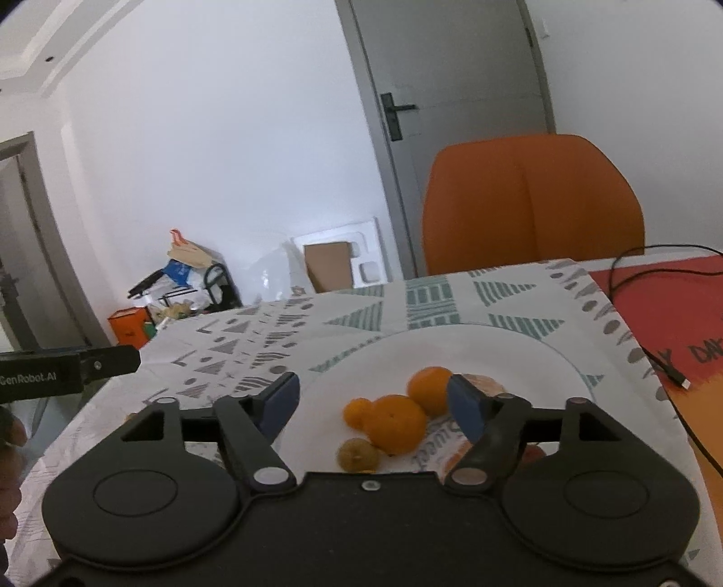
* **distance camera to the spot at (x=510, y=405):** 8.6 cm
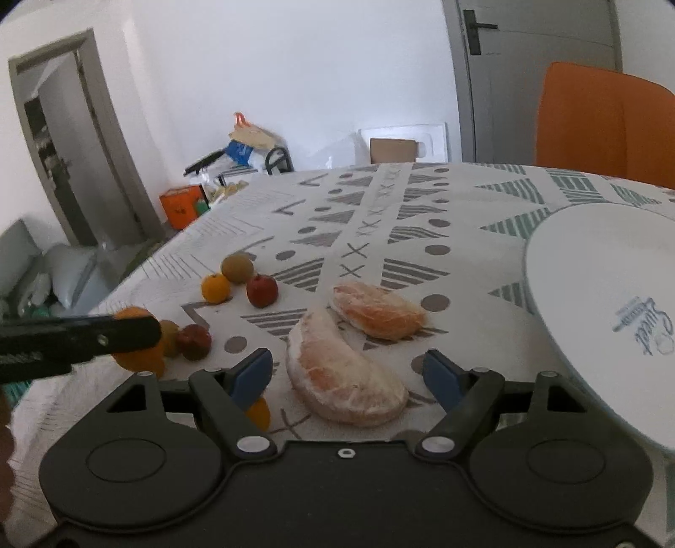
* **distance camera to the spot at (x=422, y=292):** 20.9 cm
